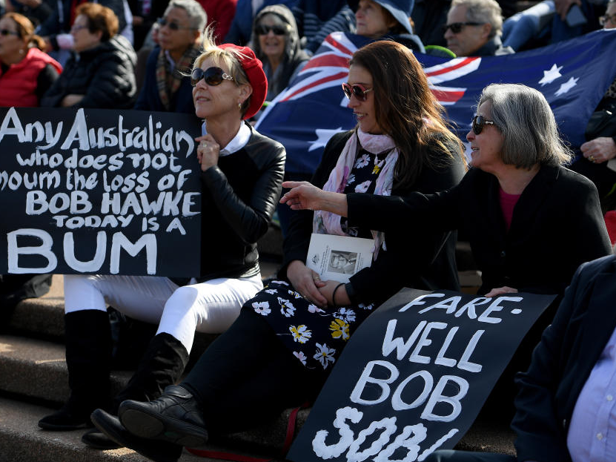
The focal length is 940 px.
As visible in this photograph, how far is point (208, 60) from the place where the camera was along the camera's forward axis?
4.36m

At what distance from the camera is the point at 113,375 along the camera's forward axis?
173 inches

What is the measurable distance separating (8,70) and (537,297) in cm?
611

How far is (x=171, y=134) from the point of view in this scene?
4465 millimetres

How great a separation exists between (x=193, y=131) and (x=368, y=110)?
875 mm

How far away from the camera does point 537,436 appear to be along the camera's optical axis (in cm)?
274

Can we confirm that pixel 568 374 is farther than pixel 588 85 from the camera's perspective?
No

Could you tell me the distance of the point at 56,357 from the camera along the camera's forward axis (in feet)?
15.6

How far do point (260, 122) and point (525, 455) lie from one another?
149 inches

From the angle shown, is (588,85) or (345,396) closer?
(345,396)

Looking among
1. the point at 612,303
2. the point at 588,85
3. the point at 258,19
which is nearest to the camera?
the point at 612,303

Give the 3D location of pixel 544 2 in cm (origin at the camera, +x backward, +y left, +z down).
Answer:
(-777, -196, -189)

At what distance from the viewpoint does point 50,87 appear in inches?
320

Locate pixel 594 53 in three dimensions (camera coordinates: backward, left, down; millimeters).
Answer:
(-5288, -1615, -1001)

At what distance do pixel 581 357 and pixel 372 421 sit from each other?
35.7 inches

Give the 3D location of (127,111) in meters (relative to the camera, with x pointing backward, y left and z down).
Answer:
(-4.53, 0.87, -0.58)

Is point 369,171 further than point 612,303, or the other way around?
point 369,171

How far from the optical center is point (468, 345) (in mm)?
3447

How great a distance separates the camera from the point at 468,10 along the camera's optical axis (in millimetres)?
6198

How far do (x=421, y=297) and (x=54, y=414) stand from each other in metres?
1.66

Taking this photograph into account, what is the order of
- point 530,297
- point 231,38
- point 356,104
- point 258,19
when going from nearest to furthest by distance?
point 530,297, point 356,104, point 258,19, point 231,38

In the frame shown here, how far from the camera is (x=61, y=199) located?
4471mm

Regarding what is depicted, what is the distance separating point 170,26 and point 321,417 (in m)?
4.49
